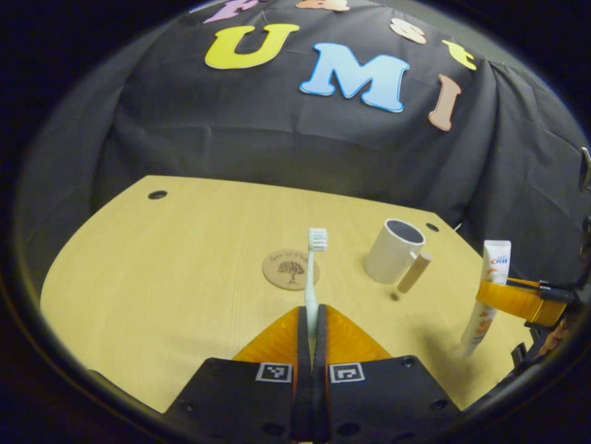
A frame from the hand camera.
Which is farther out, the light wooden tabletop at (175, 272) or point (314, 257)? point (314, 257)
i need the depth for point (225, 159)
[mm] 711 mm
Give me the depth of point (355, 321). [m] 0.253 m
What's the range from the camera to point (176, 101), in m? 0.531 m
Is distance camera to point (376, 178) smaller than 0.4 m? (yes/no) no
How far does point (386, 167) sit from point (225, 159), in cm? 65.7 cm
